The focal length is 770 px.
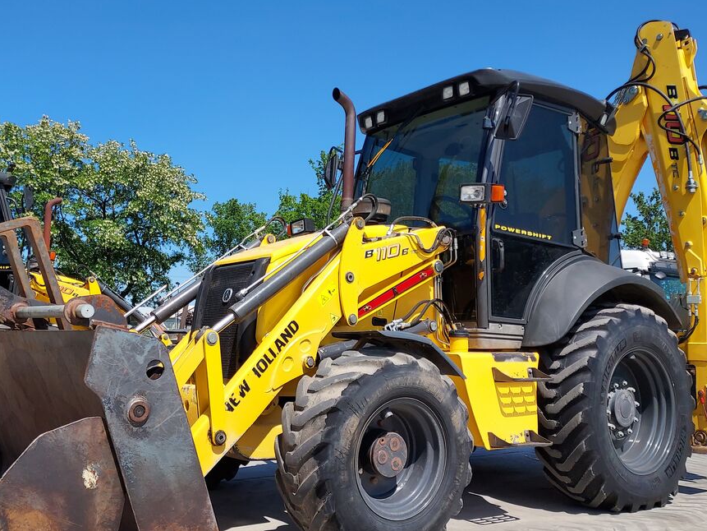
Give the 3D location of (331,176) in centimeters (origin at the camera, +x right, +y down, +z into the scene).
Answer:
(-19, -75, 646)

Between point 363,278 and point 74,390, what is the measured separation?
194 cm

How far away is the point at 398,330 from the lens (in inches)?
194

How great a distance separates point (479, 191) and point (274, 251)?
1441mm

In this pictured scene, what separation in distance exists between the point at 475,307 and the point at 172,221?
17381mm

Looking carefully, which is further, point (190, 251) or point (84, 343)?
point (190, 251)

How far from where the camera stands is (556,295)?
5.74 meters

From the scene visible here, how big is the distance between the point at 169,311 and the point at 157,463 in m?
1.99

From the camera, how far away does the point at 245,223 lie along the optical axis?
34.5m

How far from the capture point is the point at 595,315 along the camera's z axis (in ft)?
19.4

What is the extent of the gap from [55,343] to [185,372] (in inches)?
26.4

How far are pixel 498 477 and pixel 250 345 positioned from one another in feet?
11.2

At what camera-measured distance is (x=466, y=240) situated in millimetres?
5550

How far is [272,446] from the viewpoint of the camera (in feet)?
14.9

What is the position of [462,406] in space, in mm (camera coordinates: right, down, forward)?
(646, 839, 4617)

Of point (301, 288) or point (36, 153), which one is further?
point (36, 153)

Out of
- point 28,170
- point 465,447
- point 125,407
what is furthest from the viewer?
point 28,170

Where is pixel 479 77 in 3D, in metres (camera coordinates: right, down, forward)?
(0.88, -1.33, 5.52)

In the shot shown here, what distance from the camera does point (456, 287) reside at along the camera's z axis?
222 inches

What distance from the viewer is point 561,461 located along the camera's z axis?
18.2ft

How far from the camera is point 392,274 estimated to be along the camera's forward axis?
5.05 metres

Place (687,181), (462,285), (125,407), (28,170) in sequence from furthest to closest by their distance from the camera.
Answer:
(28,170) → (687,181) → (462,285) → (125,407)

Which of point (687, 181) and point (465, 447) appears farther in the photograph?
point (687, 181)
